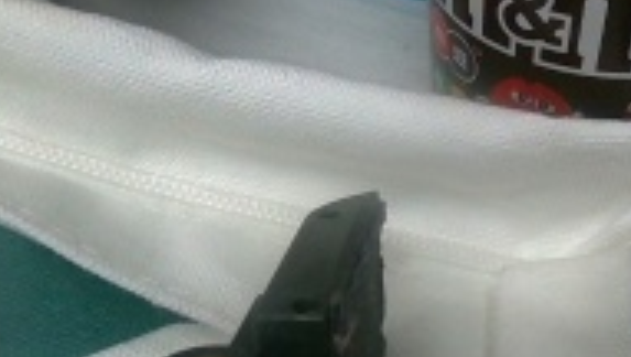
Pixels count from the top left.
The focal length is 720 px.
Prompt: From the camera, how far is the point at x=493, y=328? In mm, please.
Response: 96

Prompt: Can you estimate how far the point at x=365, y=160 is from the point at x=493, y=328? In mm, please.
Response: 30

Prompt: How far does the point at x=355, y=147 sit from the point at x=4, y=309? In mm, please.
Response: 59

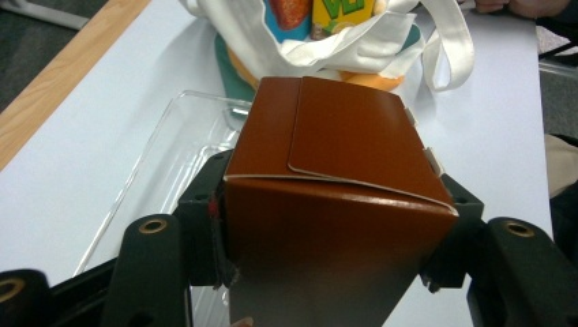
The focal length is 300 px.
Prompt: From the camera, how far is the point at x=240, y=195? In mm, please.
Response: 70

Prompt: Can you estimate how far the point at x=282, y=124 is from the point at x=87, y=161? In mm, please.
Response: 285

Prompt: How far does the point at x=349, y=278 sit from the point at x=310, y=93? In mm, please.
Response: 63

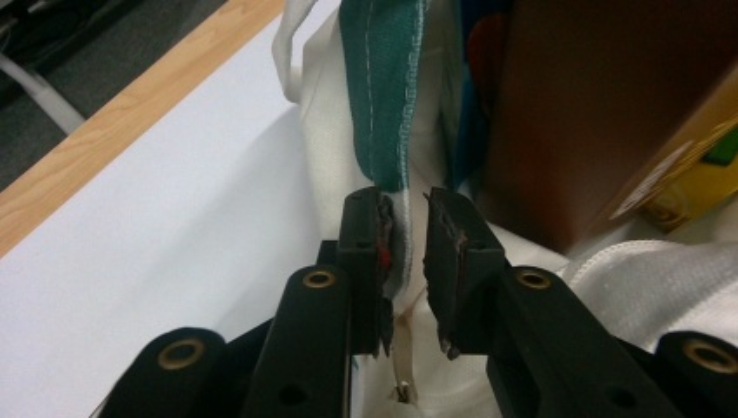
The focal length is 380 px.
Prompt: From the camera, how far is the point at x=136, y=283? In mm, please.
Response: 211

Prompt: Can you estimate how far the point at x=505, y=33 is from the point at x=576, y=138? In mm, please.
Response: 38

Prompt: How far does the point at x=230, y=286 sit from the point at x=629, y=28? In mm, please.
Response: 194

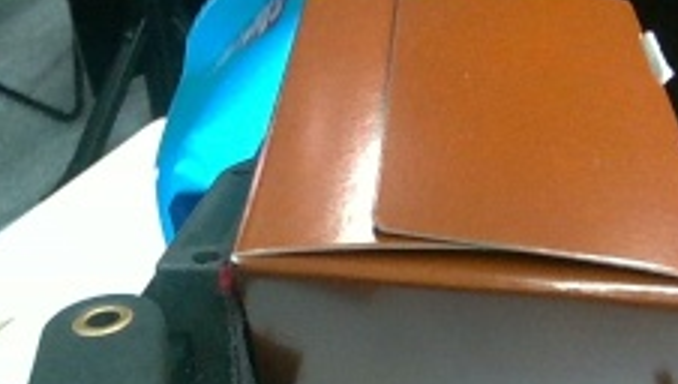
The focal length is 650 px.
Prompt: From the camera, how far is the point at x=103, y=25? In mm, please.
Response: 1438

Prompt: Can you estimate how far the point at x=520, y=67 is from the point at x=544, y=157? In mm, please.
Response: 19

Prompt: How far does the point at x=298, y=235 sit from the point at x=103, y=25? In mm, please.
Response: 1501

